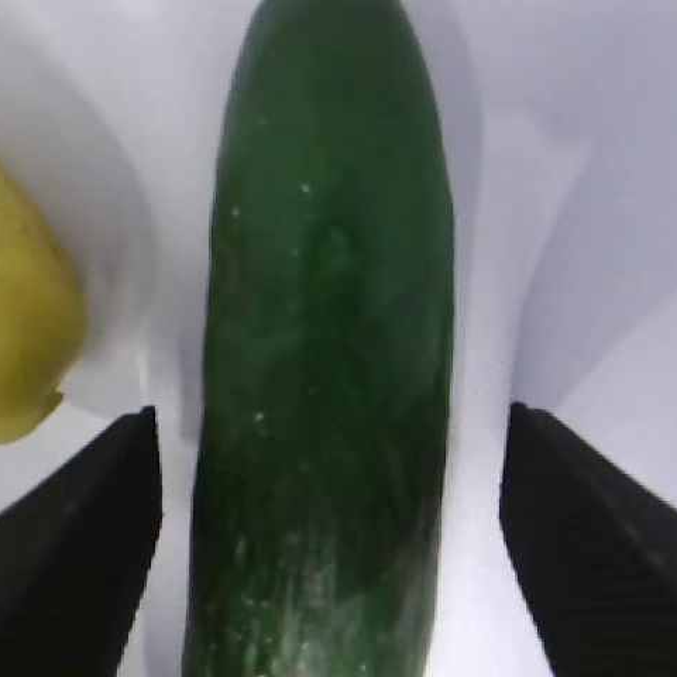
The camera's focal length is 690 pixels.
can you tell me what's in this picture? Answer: a dark green cucumber lies on a pale surface between two black gripper fingers, with part of a yellow fruit-like object at the left.
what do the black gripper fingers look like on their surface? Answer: they have fine ridges running along them.
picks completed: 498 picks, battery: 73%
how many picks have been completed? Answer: 498 picks
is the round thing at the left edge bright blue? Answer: no, it's yellow
Report the horizontal and vertical correction that brings the gripper in line with the cucumber located at 325,354. Answer: 1 mm to the left, then 27 mm up
